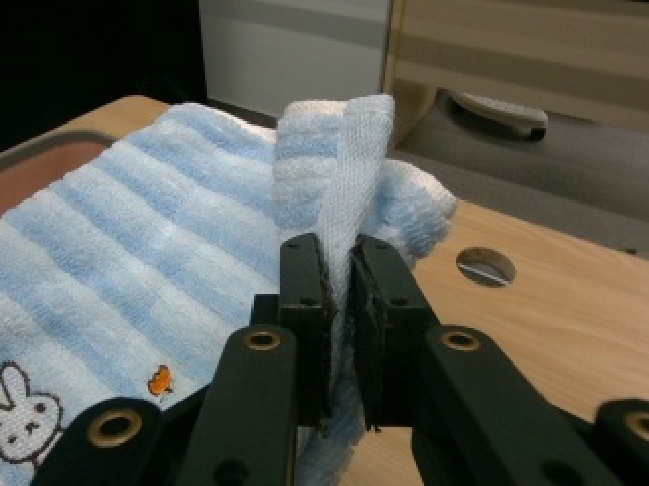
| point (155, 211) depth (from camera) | 16.8 centimeters. |
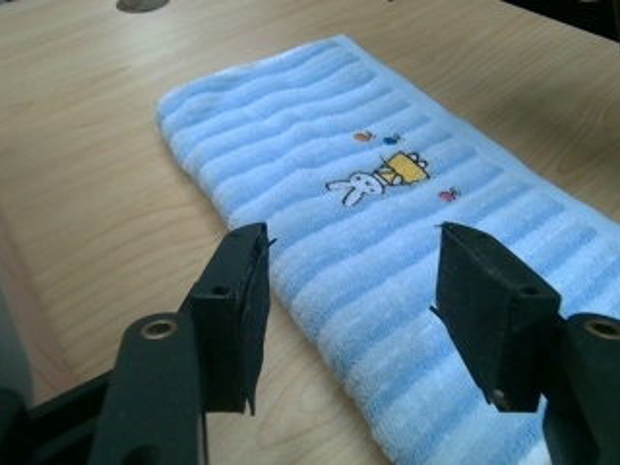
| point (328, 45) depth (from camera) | 29.0 centimeters. |
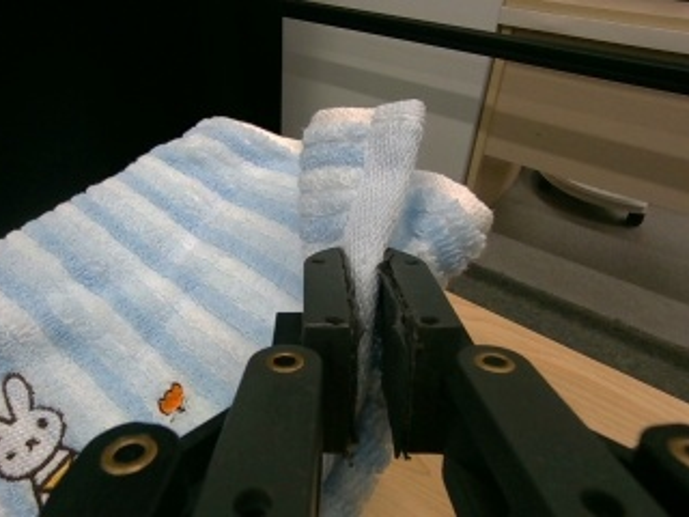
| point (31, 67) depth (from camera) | 101.8 centimeters. |
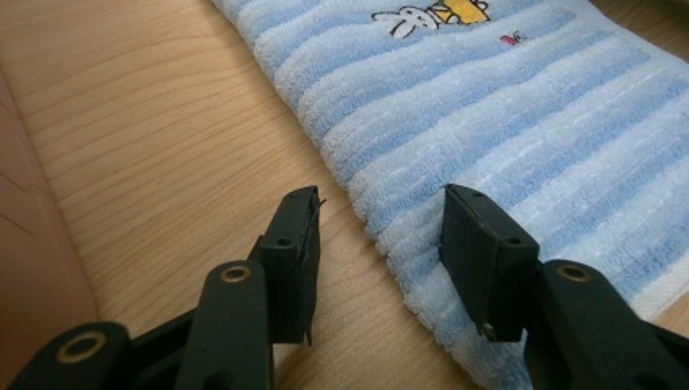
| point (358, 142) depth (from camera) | 11.6 centimeters. |
